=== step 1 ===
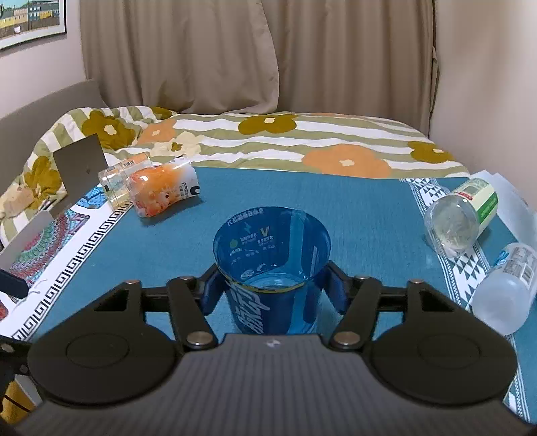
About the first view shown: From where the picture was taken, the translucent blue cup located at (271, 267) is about 6.5 in away.
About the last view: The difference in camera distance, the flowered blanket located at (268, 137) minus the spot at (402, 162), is 7.9 in.
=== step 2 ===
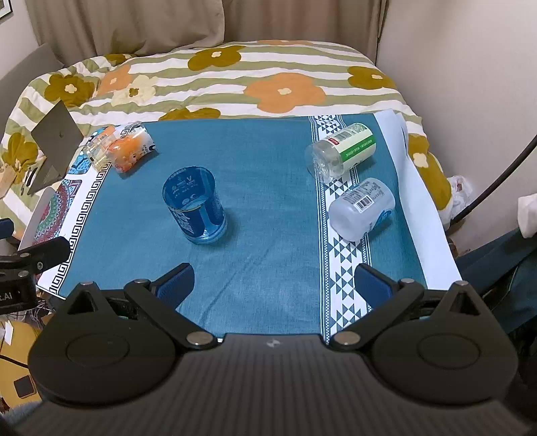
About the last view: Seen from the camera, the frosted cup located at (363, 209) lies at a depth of 11.3 in.
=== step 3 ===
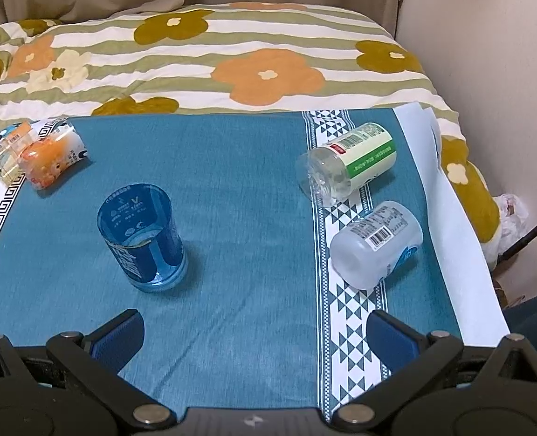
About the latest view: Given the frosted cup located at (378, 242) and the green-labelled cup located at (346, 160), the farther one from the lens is the green-labelled cup.
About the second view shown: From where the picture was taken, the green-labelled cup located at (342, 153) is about 13.5 in away.
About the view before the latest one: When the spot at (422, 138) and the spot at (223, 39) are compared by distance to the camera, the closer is the spot at (422, 138).
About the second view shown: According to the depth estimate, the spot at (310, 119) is 19.0 in from the camera.
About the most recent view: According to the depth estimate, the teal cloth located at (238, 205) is 15.1 in from the camera.
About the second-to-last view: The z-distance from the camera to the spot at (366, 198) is 11.6 in.
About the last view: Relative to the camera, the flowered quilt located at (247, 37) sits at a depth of 38.5 in.
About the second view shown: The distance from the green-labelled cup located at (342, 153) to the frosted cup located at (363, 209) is 3.9 in.
